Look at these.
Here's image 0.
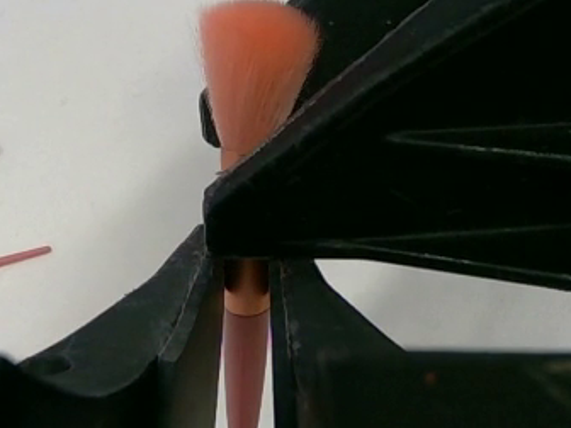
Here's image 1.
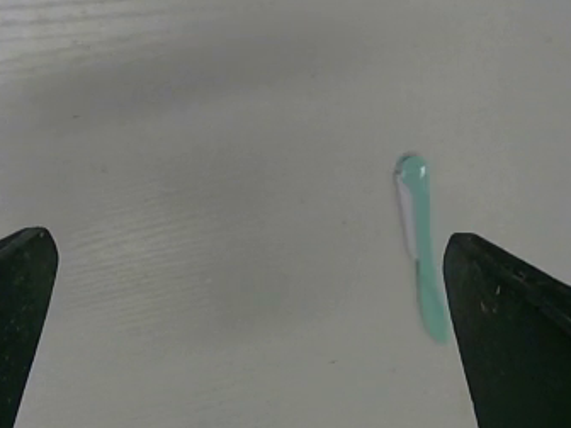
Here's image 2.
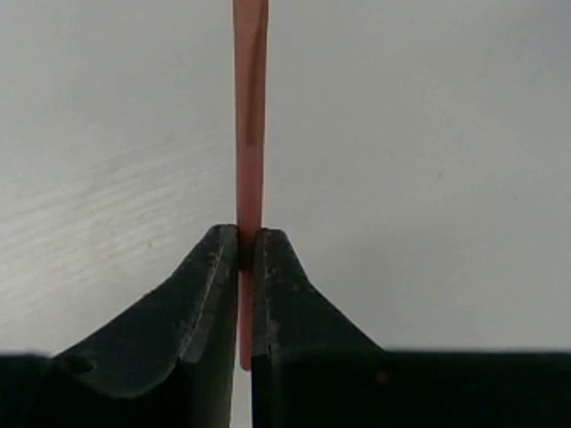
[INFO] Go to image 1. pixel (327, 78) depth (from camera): 309 mm
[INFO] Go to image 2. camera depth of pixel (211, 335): 92 mm
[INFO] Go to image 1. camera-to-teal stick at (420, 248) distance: 346 mm
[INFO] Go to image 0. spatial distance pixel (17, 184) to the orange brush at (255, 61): 350 mm
